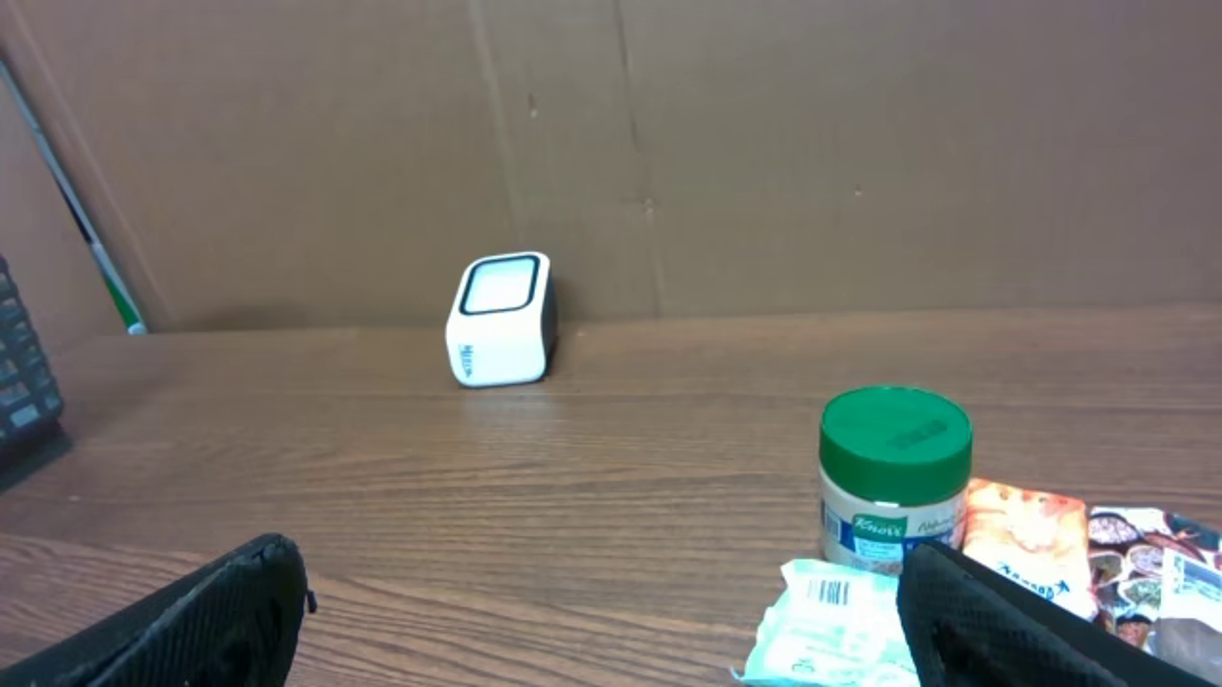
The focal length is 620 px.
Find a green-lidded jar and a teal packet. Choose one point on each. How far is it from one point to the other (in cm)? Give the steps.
Green-lidded jar: pixel (892, 428), depth ≈ 28.4 cm
Teal packet: pixel (829, 636), depth ≈ 26.4 cm
Gap in the image plane ≈ 9.4 cm
Depth gap = 28.4 − 26.4 = 2.0 cm
Total distance = √(gap in the image plane² + depth gap²) = √(9.4² + 2.0²) = 9.6 cm
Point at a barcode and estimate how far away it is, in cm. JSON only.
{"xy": [829, 590], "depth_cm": 28.6}
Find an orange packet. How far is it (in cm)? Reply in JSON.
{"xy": [1024, 537], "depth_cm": 28.4}
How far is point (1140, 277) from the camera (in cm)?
50.6
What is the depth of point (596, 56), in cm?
56.0
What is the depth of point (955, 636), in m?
0.080
